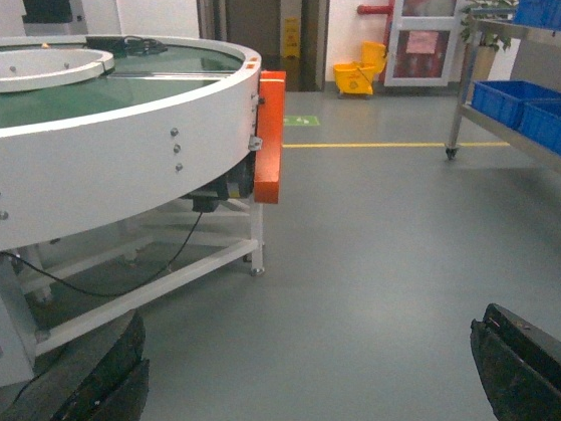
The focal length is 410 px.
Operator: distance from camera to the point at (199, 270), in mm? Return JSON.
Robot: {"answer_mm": 1497}
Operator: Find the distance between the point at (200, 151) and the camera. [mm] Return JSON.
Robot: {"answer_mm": 1056}
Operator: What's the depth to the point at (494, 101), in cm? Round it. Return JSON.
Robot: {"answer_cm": 241}
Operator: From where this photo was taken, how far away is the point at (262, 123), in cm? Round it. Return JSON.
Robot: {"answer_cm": 134}
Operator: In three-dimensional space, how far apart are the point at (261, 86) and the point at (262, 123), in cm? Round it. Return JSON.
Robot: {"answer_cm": 12}
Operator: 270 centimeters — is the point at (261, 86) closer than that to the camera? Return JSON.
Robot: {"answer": true}
